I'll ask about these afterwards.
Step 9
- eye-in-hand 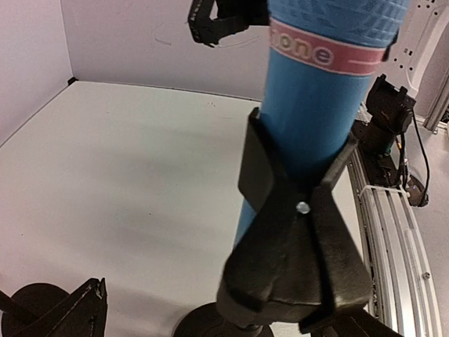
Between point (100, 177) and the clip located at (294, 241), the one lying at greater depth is point (100, 177).
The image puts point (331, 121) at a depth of 0.08 metres.
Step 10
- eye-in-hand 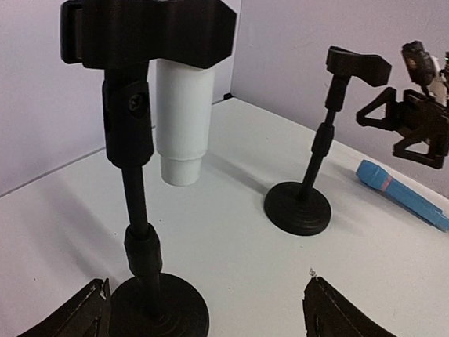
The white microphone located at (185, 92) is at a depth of 0.13 metres.
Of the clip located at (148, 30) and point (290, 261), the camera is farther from point (290, 261).
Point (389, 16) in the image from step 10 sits 0.46 metres from the camera.
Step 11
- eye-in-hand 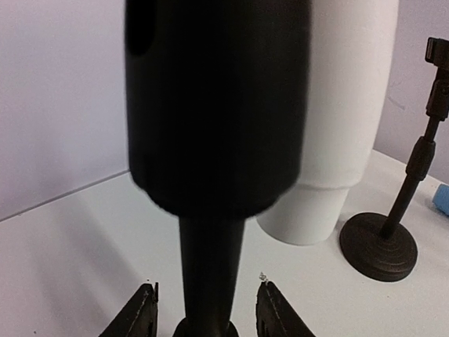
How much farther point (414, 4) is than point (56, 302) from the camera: 0.19 metres.
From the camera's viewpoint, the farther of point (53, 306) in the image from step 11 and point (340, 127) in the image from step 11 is point (53, 306) in the image from step 11.
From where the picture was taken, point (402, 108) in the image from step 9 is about 0.38 metres away.
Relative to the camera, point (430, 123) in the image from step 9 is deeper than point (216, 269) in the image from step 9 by 0.28 metres.
